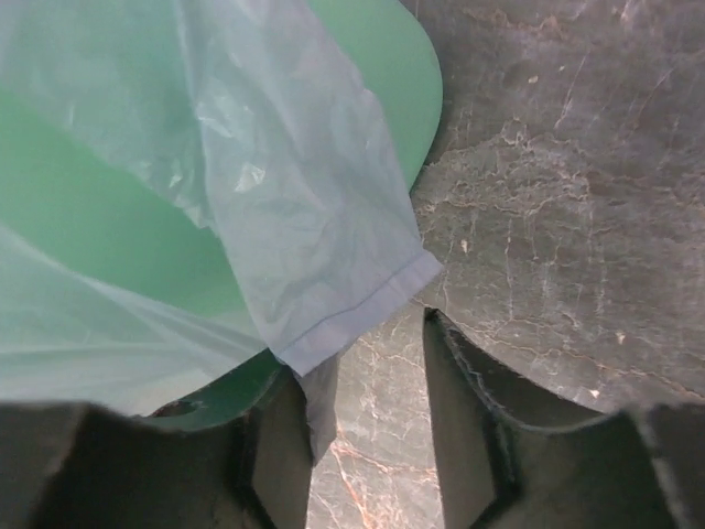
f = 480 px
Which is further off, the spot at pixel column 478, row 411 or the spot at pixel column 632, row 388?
In terms of distance to the camera, between the spot at pixel column 478, row 411 and the spot at pixel column 632, row 388 the larger belongs to the spot at pixel column 632, row 388.
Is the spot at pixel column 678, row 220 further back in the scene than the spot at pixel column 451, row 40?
No.
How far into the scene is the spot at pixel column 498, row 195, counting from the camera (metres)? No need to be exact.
The spot at pixel column 498, row 195 has a depth from the camera of 0.20 meters.
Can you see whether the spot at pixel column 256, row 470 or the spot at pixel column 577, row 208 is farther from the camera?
For the spot at pixel column 256, row 470 versus the spot at pixel column 577, row 208, the deeper object is the spot at pixel column 577, row 208.
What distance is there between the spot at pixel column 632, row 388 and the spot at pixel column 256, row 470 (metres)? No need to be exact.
The spot at pixel column 632, row 388 and the spot at pixel column 256, row 470 are 0.16 meters apart.
